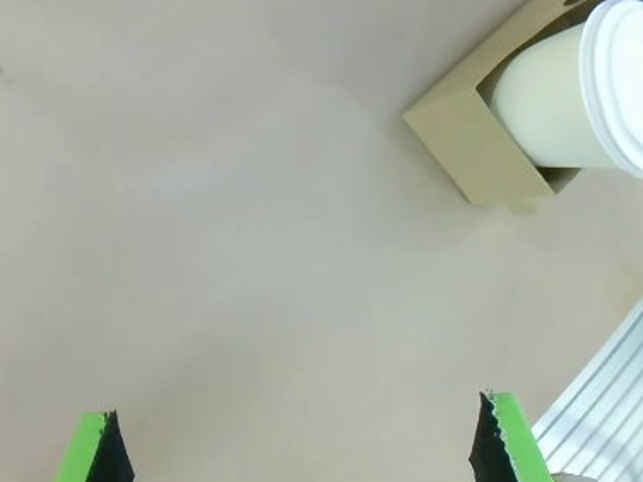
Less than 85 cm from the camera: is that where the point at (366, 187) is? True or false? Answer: true
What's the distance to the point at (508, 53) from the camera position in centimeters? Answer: 34.2 cm
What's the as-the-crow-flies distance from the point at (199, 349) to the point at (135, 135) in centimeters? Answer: 13.4 cm
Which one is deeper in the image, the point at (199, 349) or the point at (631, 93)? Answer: the point at (199, 349)
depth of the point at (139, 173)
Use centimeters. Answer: 35.6 cm
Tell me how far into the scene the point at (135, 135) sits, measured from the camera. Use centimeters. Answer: 35.5 cm
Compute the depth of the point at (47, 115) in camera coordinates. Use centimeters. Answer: 33.7 cm
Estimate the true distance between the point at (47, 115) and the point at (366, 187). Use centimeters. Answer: 20.6 cm
